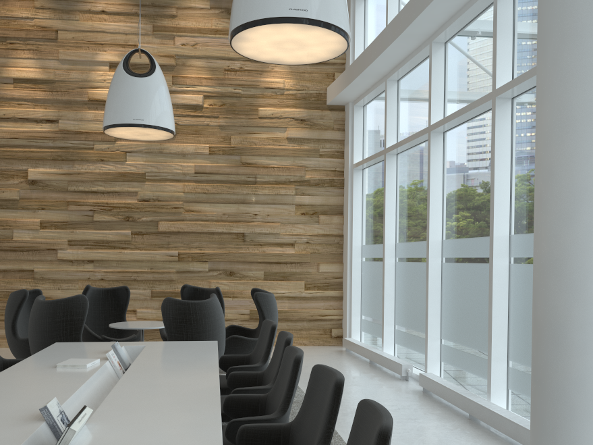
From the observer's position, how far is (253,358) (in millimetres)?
5548

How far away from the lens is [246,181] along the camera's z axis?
10.6 metres

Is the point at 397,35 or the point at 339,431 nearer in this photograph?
the point at 339,431

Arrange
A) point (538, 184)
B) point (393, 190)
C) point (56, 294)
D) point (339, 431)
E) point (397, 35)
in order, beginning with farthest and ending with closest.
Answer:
point (56, 294) > point (393, 190) > point (397, 35) > point (339, 431) > point (538, 184)

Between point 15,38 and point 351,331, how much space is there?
7.53 m

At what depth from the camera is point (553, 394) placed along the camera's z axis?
3.42 meters

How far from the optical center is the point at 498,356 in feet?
18.8

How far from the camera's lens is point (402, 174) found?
8.76 metres

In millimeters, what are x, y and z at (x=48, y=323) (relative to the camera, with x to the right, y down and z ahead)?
(-2503, 1016, 6007)

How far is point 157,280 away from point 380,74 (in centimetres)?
501

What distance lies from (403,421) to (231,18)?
3859 mm

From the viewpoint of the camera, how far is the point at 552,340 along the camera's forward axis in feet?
11.3

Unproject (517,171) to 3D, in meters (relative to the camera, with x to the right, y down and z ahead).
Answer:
(2.10, -0.48, 5.74)

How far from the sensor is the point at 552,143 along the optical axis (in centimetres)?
354

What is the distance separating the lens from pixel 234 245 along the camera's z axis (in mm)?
10506

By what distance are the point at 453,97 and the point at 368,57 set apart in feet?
6.22

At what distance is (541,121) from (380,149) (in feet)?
19.9

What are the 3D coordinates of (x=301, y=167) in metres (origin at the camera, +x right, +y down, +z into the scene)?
(0.10, -0.96, 10.68)

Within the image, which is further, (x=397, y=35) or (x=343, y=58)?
(x=343, y=58)

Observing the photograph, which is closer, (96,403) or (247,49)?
(96,403)

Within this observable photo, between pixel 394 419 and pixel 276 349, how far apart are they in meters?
1.72

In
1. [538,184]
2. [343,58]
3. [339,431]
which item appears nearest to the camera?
[538,184]

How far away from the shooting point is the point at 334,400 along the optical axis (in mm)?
2805
